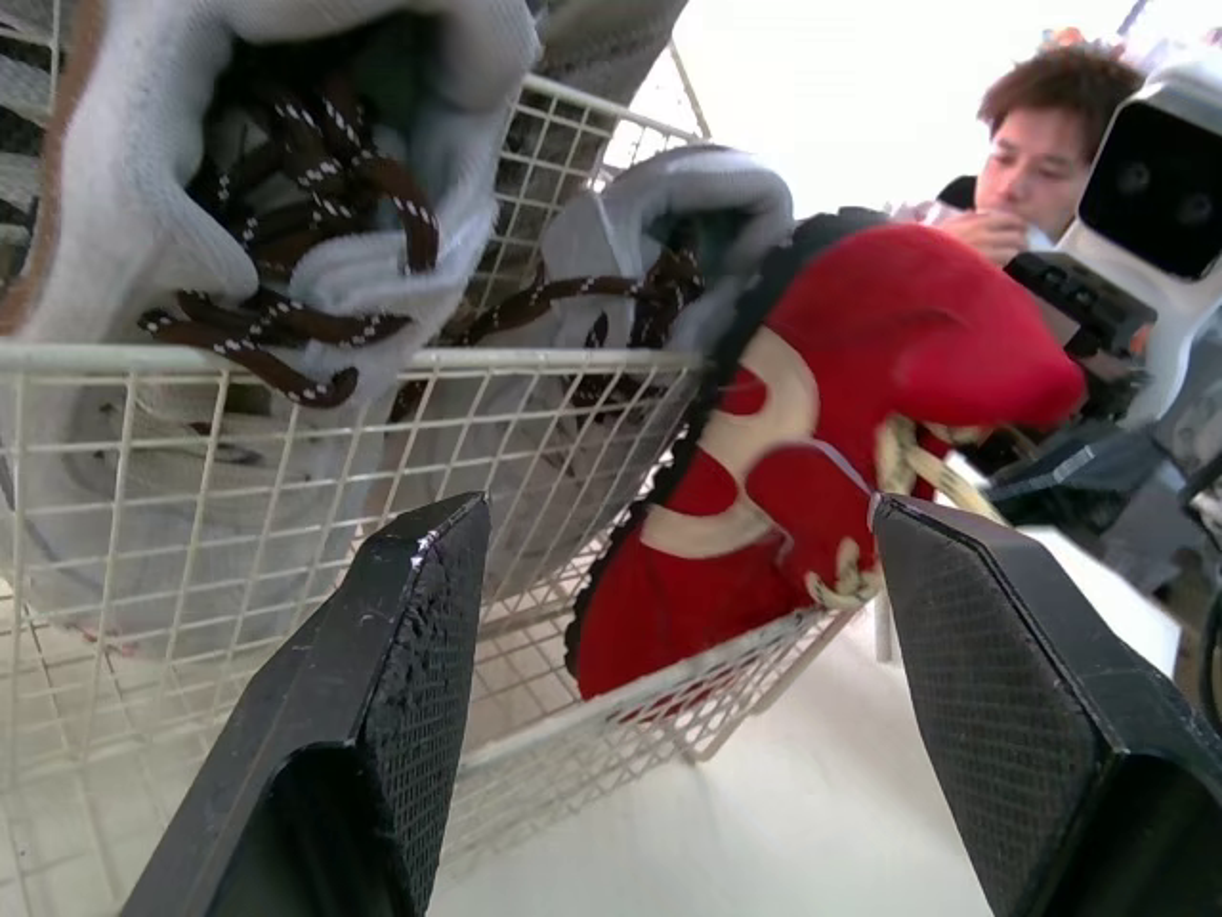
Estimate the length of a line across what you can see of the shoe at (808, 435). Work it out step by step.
True size ≈ 15.6 cm
Endpoints: (567, 659), (991, 268)
Size in the image = √((991 − 567)² + (659 − 268)²) = 577 px
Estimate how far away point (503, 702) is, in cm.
27.7
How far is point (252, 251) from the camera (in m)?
0.118
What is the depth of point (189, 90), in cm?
10.3
